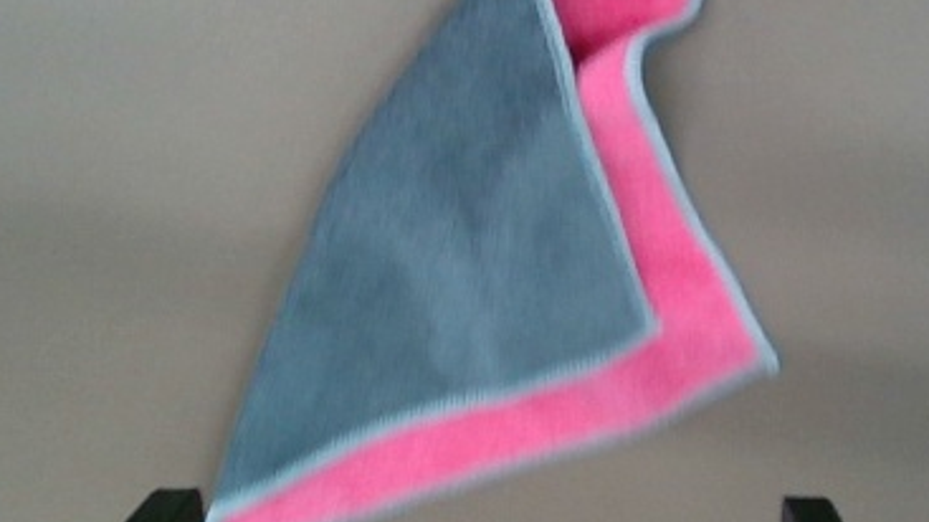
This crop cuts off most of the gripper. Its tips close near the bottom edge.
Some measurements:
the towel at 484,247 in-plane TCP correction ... Left by 17 mm / up by 5 mm.
